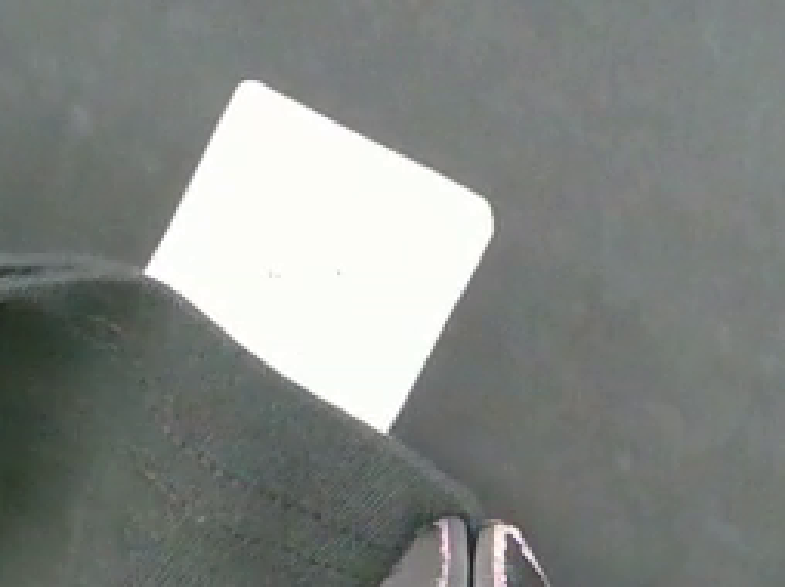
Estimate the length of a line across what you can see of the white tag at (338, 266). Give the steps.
Physical span ≈ 5.1 cm
Opposite edges: (186, 190), (446, 320)
Span in pixels = √((446 − 186)² + (320 − 190)²) = 291 px
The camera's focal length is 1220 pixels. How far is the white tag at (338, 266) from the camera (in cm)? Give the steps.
Depth = focal length × physical span ÷ span in pixels = 1220 × 5.1 ÷ 291 = 21.4 cm
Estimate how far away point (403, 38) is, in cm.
21.5
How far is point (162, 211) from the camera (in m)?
0.216
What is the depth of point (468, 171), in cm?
21.7
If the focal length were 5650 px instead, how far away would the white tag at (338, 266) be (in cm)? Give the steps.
Depth = focal length × physical span ÷ span in pixels = 5650 × 5.1 ÷ 291 = 99.0 cm
